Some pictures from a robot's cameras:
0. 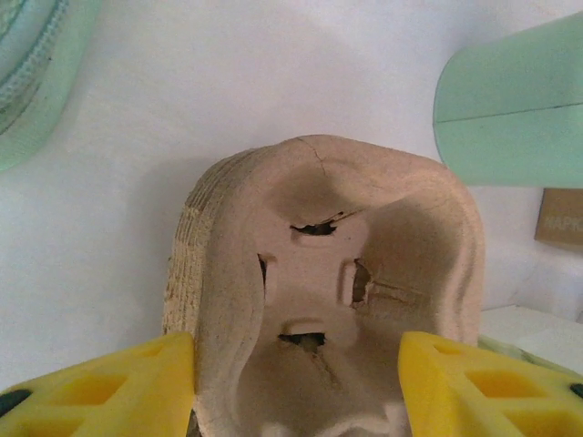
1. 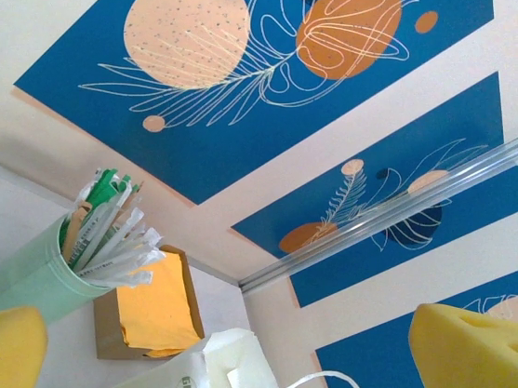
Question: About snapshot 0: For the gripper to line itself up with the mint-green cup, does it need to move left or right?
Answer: Right.

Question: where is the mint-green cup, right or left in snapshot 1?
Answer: Left.

